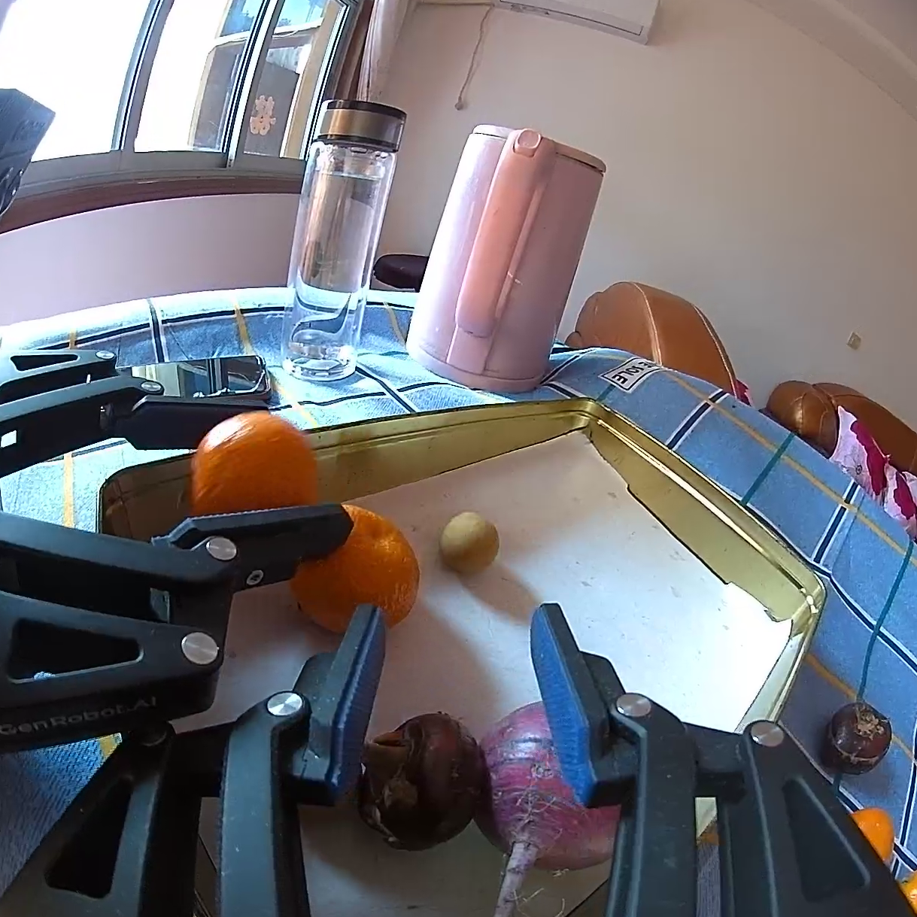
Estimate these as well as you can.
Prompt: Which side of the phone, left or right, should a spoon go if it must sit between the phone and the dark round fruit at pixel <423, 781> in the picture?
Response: right

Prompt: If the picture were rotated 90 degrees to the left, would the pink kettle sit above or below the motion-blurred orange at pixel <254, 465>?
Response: above

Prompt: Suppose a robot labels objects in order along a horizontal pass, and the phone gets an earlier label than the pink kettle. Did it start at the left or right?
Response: left

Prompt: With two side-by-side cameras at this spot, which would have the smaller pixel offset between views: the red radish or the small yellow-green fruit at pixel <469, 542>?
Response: the small yellow-green fruit

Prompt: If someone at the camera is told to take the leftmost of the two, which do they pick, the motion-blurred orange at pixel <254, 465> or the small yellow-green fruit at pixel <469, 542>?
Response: the motion-blurred orange

